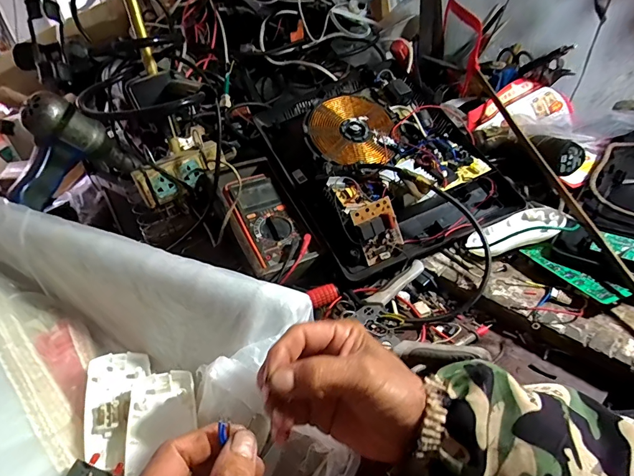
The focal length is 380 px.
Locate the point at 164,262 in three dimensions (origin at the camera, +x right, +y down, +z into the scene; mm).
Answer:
(-148, 24, 372)

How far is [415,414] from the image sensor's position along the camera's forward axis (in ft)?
0.829

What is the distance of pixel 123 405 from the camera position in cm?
33.7

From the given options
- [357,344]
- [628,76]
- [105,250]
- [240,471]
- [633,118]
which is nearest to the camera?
[240,471]

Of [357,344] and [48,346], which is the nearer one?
[357,344]

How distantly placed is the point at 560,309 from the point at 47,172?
2.013 feet

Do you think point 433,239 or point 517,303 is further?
point 433,239

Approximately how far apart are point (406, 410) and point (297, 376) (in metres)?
0.075

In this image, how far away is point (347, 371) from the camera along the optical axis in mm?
247

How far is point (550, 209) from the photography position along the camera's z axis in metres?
0.510

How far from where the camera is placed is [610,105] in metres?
0.831

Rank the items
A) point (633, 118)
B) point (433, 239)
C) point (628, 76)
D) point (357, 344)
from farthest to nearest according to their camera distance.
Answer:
point (628, 76) > point (633, 118) > point (433, 239) > point (357, 344)

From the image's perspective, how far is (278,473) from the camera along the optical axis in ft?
1.082

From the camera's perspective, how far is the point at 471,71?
78.3cm

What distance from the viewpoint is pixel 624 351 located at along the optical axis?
37.8 centimetres

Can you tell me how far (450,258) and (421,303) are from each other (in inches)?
3.13

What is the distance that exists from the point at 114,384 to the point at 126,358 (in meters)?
0.028

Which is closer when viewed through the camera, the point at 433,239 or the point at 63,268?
the point at 63,268

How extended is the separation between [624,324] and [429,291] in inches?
7.97

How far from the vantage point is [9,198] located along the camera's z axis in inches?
17.72

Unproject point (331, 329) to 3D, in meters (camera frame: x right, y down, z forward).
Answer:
(0.011, 0.068, 0.287)

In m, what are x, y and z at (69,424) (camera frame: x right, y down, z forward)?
(-0.208, 0.157, 0.323)

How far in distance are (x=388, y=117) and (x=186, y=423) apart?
1.718ft
